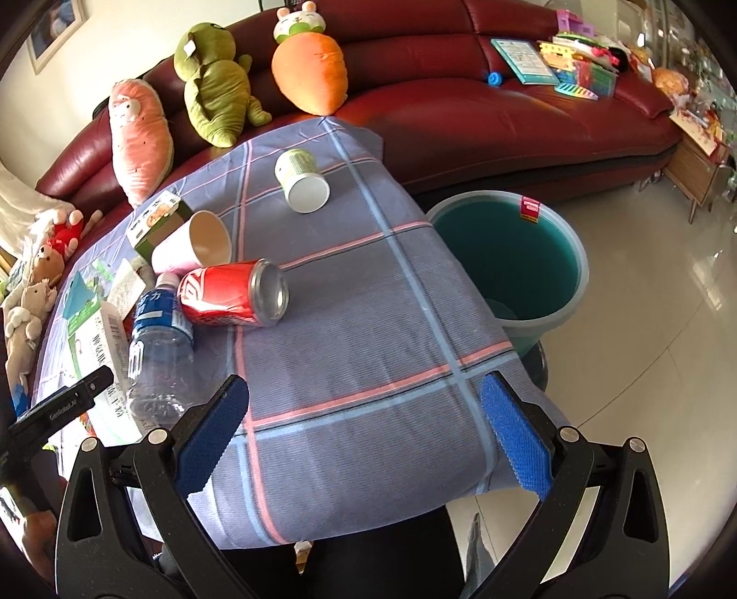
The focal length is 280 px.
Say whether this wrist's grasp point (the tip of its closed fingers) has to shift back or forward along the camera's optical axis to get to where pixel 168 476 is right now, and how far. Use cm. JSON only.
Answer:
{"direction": "back", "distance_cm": 8.2}

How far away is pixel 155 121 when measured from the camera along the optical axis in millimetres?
663

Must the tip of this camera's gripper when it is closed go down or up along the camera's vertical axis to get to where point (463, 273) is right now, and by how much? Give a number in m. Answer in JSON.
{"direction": "up", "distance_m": 0.057}

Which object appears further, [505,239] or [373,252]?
[505,239]

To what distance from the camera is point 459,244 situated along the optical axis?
1.420 ft

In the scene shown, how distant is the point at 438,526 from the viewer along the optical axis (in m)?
0.201

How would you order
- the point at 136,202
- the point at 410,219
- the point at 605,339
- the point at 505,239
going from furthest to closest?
the point at 136,202 → the point at 605,339 → the point at 505,239 → the point at 410,219

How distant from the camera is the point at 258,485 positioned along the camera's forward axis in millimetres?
165

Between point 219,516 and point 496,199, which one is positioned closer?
point 219,516

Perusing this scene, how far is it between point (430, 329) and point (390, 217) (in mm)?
136

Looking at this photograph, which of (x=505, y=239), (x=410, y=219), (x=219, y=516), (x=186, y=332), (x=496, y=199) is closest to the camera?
(x=219, y=516)

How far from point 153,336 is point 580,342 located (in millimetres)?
911

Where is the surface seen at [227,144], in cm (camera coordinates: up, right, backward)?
(44.9, -40.2, -67.6)

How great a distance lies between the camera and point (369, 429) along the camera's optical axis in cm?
17.9

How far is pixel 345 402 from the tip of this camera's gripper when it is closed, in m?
0.077

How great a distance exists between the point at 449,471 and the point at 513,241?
0.378m

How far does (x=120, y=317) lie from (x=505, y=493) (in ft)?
2.545

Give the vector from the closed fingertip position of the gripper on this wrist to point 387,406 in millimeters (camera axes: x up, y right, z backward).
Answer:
(-40, 15, -57)

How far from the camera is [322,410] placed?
0.634 ft

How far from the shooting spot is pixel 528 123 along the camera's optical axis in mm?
541

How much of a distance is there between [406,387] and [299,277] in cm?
14.6

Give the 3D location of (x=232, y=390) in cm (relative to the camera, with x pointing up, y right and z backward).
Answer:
(-3.5, -4.9, -9.3)

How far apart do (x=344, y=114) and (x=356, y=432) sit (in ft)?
2.666

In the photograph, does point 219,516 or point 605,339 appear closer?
point 219,516

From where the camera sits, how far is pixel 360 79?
0.798 meters

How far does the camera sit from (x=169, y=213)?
0.305 m

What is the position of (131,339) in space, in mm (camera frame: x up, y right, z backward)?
(-39, -214, -194)
